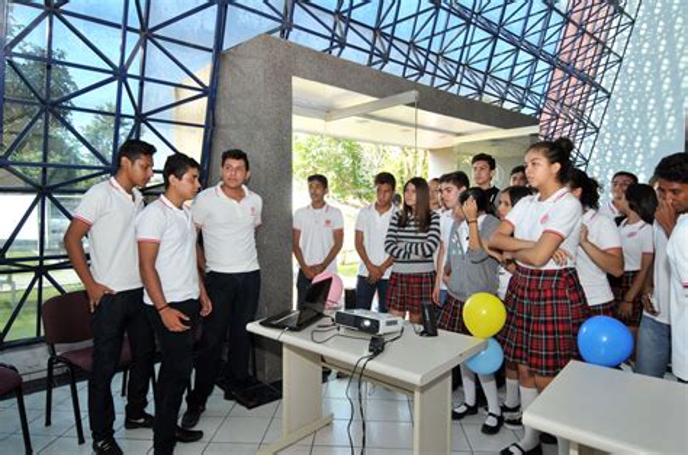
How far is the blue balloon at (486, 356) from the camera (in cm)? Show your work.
Edge pixels: (470, 370), (498, 342)
Actual size ≈ 20.6 cm
Size in pixels = sqrt((498 - 470)^2 + (370 - 342)^2) = 40 px
Focal length ≈ 420 px
Depth = focal length * actual size / size in pixels = 420 * 20.6 / 40 = 216.3 cm
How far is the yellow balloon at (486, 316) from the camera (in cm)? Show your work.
Edge pixels: (484, 292), (484, 339)
Actual size ≈ 23.2 cm
Size in pixels = 339 - 292 = 47 px
Depth = focal length * actual size / size in pixels = 420 * 23.2 / 47 = 207.3 cm
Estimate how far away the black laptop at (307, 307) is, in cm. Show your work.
Edge pixels: (263, 326), (331, 277)
Actual size ≈ 44.9 cm
Size in pixels = sqrt((331 - 263)^2 + (326 - 277)^2) = 84 px
Depth = focal length * actual size / size in pixels = 420 * 44.9 / 84 = 224.5 cm
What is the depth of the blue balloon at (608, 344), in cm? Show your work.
Edge pixels: (576, 342), (634, 342)
Actual size ≈ 25.1 cm
Size in pixels = 634 - 576 = 58 px
Depth = focal length * actual size / size in pixels = 420 * 25.1 / 58 = 181.8 cm
